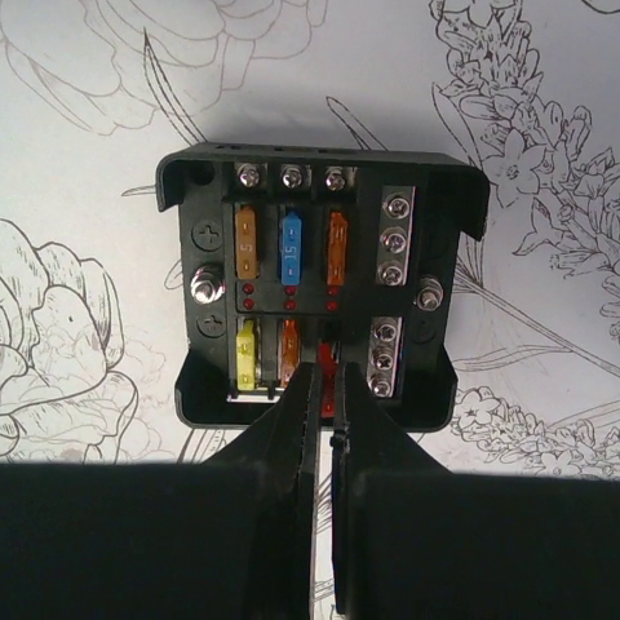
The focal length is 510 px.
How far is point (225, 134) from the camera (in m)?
0.158
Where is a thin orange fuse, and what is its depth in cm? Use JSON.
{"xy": [336, 248], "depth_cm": 14.1}
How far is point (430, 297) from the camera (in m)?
0.159
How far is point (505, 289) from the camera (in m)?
0.183
